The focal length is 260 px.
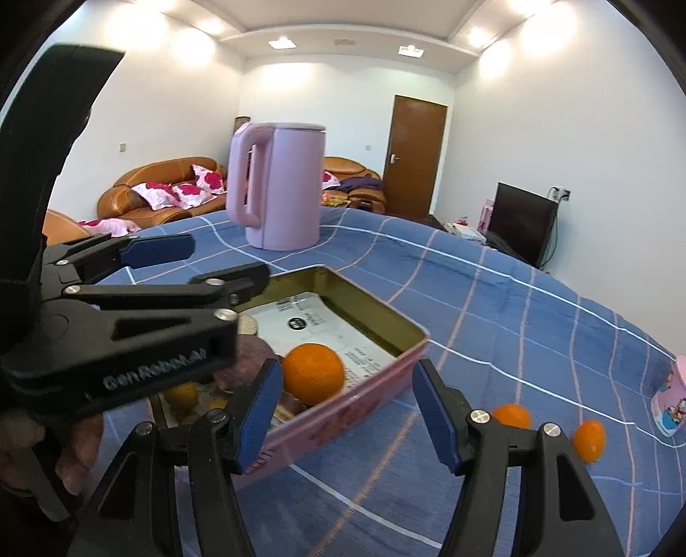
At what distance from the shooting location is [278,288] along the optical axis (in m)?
0.26

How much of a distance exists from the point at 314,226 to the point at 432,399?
405mm

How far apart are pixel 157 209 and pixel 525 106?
3161 millimetres

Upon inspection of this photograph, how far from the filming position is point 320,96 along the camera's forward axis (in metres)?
3.33

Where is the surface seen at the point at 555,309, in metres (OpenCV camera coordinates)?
(0.303, 0.021, 0.293)

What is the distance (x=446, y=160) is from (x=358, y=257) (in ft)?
13.47

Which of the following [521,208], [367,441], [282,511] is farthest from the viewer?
[521,208]

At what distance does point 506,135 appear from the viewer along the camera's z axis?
5.845ft

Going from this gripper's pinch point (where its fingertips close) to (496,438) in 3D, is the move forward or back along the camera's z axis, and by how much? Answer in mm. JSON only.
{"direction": "back", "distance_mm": 69}

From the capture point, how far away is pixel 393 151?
371.9 cm

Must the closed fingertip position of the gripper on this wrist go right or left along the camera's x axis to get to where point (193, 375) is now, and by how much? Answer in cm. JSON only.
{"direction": "left", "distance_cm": 4.9}

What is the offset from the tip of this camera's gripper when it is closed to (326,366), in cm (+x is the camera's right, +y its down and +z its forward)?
(-1.4, 1.2, 4.3)

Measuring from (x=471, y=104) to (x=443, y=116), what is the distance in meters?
0.96

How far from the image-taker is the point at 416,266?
1.286 feet

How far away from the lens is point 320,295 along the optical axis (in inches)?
11.82

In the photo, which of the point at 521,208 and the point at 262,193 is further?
the point at 521,208

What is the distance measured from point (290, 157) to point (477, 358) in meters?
0.37

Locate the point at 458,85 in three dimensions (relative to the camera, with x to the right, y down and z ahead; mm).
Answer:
(1763, -3271, 2847)

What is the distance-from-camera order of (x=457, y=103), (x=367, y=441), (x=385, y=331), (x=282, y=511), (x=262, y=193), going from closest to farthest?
(x=282, y=511) → (x=367, y=441) → (x=385, y=331) → (x=262, y=193) → (x=457, y=103)

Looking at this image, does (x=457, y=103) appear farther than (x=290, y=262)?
Yes

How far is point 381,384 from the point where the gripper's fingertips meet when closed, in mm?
46

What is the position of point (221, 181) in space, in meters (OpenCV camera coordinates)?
(-1.495, -1.359, 2.690)

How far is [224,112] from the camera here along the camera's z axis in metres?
3.11

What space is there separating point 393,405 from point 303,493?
9.7 centimetres

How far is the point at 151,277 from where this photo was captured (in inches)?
11.62

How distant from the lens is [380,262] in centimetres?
41.0
